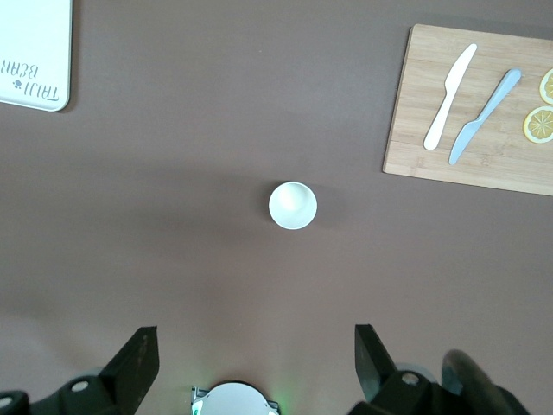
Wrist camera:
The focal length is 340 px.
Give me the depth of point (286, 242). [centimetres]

About 62.9 centimetres

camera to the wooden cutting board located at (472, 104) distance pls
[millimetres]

About 548 millimetres

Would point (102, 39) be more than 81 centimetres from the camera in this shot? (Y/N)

N

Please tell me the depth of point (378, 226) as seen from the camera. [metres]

About 0.614 metres

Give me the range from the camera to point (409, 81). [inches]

About 21.5 inches

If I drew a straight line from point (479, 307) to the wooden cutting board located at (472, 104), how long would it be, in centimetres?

About 38.1 centimetres

